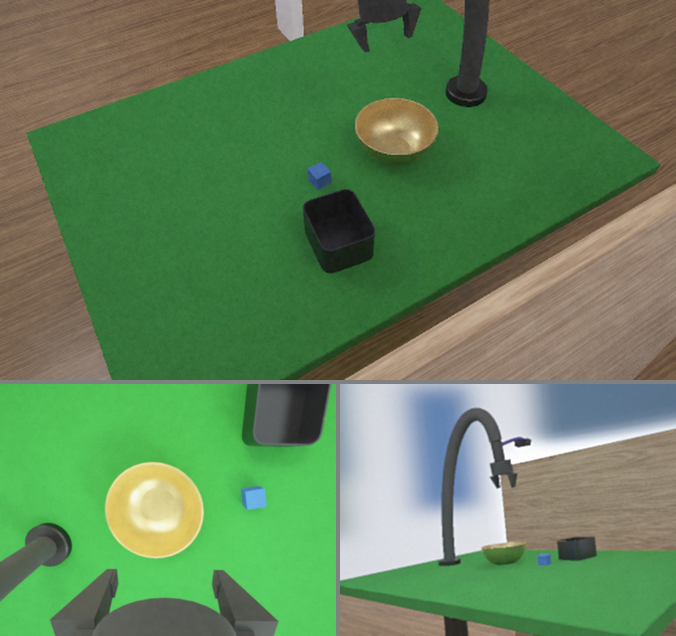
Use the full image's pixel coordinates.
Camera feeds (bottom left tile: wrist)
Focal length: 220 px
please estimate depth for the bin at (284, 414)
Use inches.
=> 15in
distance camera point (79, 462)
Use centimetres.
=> 42cm
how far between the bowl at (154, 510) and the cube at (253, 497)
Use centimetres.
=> 18cm
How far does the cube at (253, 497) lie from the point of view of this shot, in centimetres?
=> 38cm
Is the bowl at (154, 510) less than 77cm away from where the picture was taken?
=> yep
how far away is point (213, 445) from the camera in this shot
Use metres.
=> 0.39m
